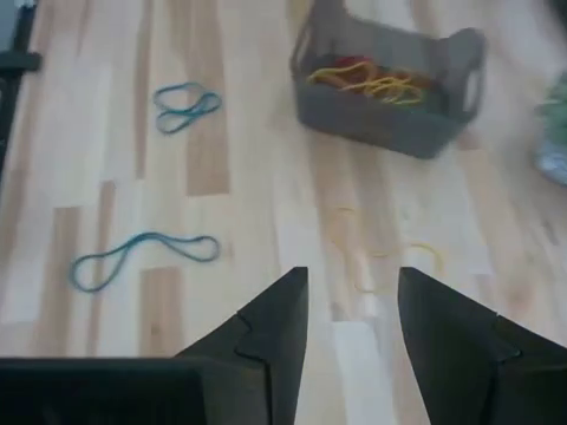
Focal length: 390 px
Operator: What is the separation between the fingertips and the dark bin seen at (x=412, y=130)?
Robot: approximately 32.0 cm
